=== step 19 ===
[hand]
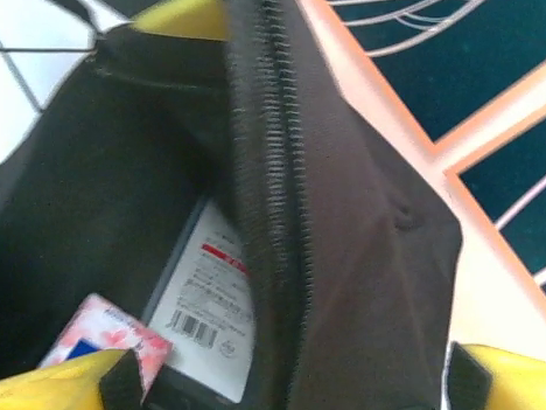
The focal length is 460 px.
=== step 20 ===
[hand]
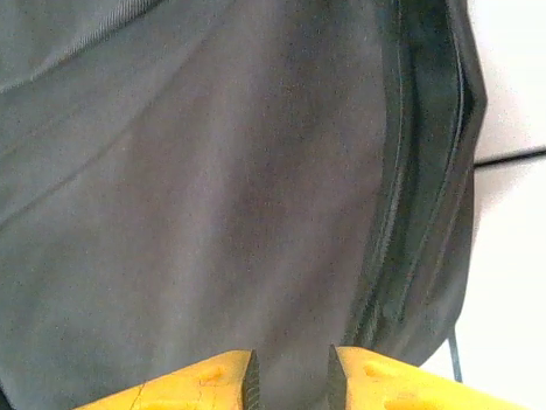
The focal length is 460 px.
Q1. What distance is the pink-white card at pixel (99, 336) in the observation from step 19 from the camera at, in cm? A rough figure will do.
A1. 22 cm

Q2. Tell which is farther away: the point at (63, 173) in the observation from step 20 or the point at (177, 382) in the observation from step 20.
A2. the point at (63, 173) in the observation from step 20

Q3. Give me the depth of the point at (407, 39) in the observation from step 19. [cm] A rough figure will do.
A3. 51 cm

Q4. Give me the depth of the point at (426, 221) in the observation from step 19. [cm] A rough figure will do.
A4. 40 cm

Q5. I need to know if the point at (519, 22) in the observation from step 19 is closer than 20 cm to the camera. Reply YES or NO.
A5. NO

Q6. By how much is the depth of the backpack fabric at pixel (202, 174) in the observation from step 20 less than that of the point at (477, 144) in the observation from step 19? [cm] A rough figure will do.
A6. 29 cm

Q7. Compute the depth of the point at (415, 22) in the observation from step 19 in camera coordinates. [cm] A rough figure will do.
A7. 50 cm

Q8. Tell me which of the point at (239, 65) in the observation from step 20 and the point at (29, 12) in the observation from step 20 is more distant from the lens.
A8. the point at (29, 12) in the observation from step 20

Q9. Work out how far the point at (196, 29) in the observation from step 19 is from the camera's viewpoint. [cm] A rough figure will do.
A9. 13 cm

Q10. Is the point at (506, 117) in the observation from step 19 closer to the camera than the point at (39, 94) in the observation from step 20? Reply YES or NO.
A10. NO

